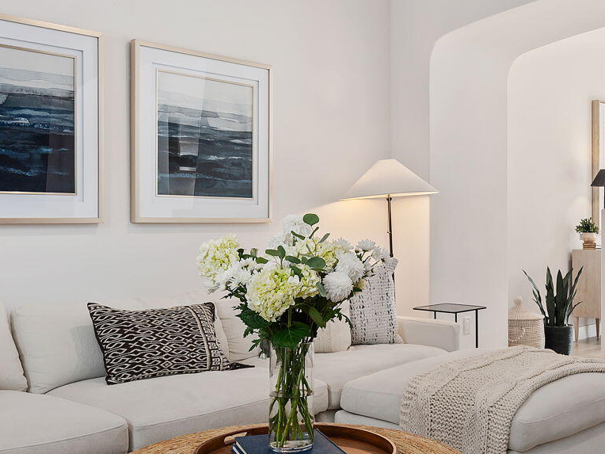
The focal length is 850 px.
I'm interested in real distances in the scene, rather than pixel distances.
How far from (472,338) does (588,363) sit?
171 cm

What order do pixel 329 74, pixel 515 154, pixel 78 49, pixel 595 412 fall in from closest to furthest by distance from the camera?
pixel 595 412
pixel 78 49
pixel 329 74
pixel 515 154

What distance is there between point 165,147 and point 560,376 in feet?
6.86

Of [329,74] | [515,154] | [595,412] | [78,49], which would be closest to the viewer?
[595,412]

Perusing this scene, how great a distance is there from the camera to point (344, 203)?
4937 millimetres

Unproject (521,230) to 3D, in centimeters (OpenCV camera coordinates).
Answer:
(167, 2, 632)

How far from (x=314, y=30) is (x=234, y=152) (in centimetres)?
92

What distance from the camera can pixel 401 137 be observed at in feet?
16.9

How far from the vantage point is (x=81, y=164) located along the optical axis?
3.76 metres

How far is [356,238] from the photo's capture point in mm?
5009

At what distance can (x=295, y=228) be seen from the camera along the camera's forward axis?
214 cm

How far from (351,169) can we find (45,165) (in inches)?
74.8

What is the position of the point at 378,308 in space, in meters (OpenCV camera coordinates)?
(0.38, 0.40, 4.13)

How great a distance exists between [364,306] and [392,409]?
0.99 metres

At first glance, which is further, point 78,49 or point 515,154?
point 515,154

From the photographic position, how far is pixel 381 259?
2284 millimetres

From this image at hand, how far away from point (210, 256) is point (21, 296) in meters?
1.68

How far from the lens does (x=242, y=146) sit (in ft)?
14.4

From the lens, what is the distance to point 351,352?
386cm

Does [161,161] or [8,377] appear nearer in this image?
[8,377]

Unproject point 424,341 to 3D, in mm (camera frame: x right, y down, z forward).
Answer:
(632, 584, 4315)

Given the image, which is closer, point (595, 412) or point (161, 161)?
point (595, 412)

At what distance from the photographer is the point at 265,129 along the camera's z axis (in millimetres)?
4484
